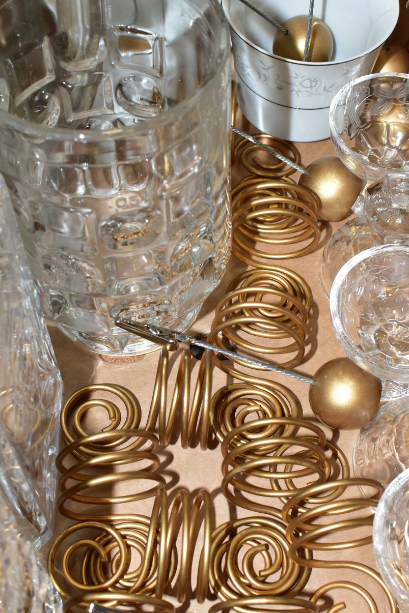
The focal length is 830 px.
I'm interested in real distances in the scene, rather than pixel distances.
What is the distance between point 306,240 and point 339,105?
87 mm

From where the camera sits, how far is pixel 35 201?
0.39 metres

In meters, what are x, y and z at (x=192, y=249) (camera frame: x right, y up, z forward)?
(-0.01, 0.03, 0.44)

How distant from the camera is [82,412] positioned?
46cm

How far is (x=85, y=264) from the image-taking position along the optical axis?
0.42 meters

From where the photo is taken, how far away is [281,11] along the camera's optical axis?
1.95ft

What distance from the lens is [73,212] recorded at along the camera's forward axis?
1.28 ft

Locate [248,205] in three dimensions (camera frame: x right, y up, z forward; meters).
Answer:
(0.03, 0.06, 0.52)

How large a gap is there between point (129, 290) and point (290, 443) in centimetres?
11

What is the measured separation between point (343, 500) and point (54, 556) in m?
0.15

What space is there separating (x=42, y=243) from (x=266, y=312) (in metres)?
0.14

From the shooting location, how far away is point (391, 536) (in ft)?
1.24

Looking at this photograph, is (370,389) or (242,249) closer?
(370,389)

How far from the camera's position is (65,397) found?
1.55 feet

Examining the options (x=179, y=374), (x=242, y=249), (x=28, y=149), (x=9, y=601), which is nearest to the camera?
(x=9, y=601)

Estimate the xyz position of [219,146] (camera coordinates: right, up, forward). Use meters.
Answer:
(0.01, 0.08, 0.41)

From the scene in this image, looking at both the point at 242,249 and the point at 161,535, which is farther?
the point at 242,249

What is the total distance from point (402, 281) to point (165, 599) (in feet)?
0.74

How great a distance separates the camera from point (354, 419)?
44 centimetres

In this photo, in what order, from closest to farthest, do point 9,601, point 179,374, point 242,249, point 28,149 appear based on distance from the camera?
point 9,601, point 28,149, point 179,374, point 242,249

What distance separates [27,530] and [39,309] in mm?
111

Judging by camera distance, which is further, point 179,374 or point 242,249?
point 242,249

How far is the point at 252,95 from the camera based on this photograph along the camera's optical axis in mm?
565
